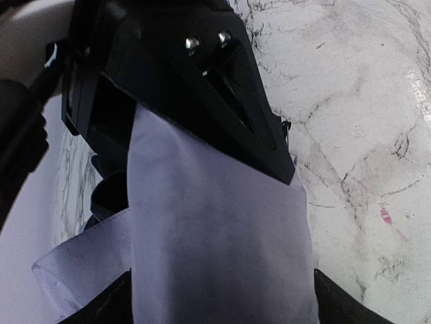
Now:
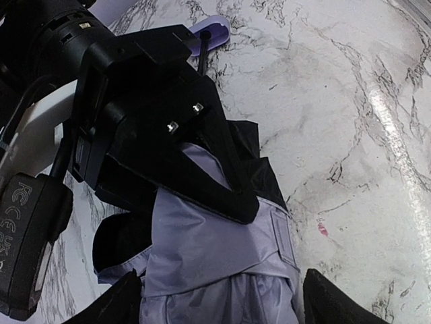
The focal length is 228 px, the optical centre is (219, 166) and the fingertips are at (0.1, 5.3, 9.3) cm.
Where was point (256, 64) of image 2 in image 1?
[298, 22]
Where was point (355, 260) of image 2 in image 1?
[421, 256]
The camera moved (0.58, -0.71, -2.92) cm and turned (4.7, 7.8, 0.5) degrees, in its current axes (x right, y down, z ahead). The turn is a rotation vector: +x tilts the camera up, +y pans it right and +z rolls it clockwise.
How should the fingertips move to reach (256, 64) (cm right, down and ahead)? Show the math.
Same point in image 1: (298, 22)
Lens distortion: too large to triangulate
Depth ~ 18.5 cm
Right of the camera ~ 3.2 cm
Down from the camera ~ -9.0 cm
Offset = (right, down, depth) - fingertips = (3.2, -9.0, 18.5) - (0.1, 5.3, 9.3) = (3.1, -14.3, 9.2) cm
Between the fingers? no
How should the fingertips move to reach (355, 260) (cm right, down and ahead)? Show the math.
Same point in image 1: (421, 256)
Lens distortion: too large to triangulate
Depth ~ 11.2 cm
Right of the camera ~ 8.1 cm
Down from the camera ~ 5.6 cm
Offset = (right, down, depth) - fingertips = (8.1, 5.6, 11.2) - (0.1, 5.3, 9.3) = (8.0, 0.3, 1.9) cm
Between the fingers? no
